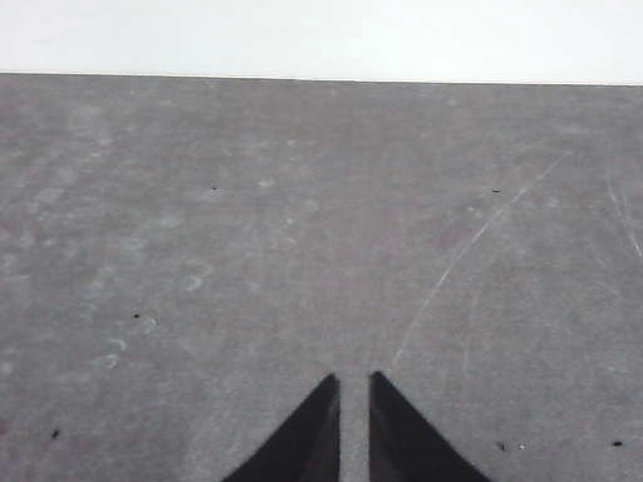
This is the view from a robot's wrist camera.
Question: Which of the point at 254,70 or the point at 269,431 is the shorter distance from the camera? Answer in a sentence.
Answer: The point at 269,431 sits closer.

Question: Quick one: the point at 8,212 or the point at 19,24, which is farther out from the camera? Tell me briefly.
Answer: Probably the point at 19,24.

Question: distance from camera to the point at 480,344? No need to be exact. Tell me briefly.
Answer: Maybe 30 centimetres.

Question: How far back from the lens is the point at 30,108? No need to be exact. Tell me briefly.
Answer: Estimated at 60 centimetres.

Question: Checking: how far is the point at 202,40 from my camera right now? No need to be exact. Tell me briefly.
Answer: Looks like 67 centimetres.

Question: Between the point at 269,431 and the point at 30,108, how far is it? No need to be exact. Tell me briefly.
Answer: ~49 centimetres

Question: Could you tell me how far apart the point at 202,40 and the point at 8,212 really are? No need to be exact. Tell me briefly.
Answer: Close to 33 centimetres.

